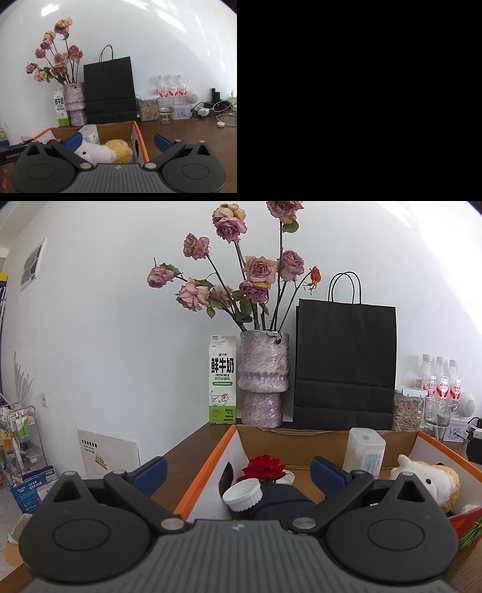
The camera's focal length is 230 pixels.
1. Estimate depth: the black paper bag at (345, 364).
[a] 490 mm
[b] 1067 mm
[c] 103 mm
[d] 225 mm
[a] 490 mm
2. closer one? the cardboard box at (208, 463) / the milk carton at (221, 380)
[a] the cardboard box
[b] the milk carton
[a] the cardboard box
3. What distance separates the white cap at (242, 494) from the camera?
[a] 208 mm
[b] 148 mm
[a] 208 mm
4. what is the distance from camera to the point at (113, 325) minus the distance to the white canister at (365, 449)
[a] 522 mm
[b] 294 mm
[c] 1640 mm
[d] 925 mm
[a] 522 mm
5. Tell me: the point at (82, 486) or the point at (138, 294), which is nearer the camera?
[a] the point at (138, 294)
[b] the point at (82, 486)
[b] the point at (82, 486)
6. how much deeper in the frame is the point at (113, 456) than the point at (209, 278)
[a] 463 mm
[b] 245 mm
[b] 245 mm
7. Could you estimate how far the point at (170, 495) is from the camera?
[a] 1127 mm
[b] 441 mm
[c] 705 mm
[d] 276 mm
[d] 276 mm
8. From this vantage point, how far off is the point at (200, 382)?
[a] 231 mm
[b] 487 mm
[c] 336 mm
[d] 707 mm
[d] 707 mm
